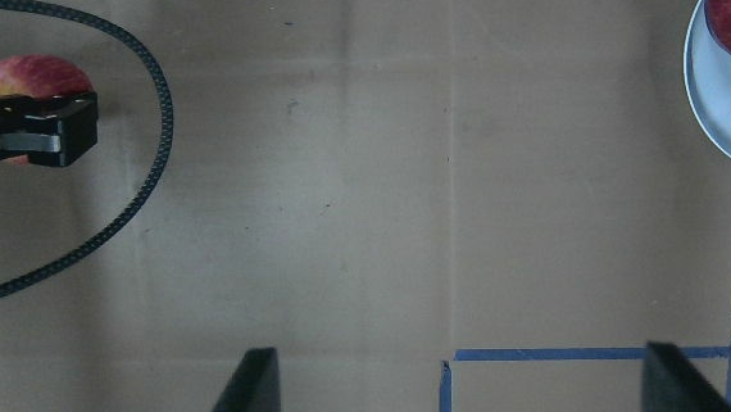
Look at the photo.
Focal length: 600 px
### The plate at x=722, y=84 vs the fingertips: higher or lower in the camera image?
Higher.

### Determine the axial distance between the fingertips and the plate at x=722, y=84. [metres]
0.288 metres.

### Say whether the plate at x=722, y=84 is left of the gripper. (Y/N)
N.

